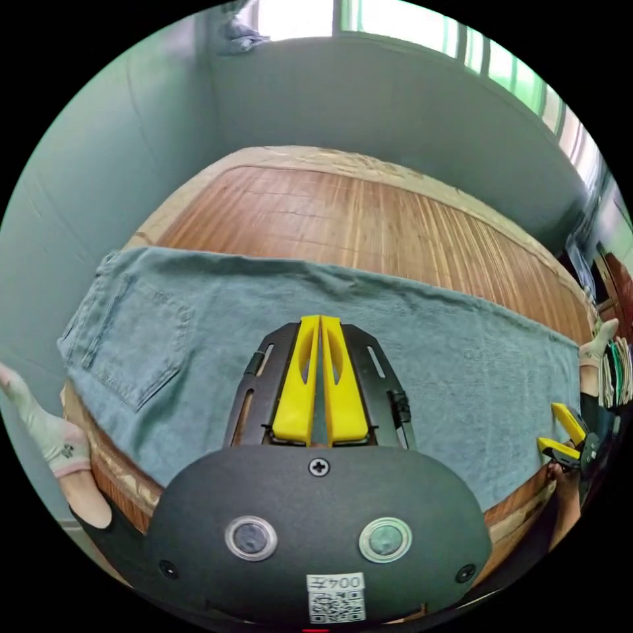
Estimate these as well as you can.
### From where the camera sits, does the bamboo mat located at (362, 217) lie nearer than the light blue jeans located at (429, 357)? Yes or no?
No.

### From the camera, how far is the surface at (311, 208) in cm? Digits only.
31.6

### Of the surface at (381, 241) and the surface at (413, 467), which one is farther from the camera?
surface at (381, 241)

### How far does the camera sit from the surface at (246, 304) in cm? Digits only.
22.2

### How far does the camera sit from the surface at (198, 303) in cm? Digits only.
21.7

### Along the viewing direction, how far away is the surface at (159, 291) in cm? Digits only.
21.0

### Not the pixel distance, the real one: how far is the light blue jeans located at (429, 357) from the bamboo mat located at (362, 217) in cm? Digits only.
26.9

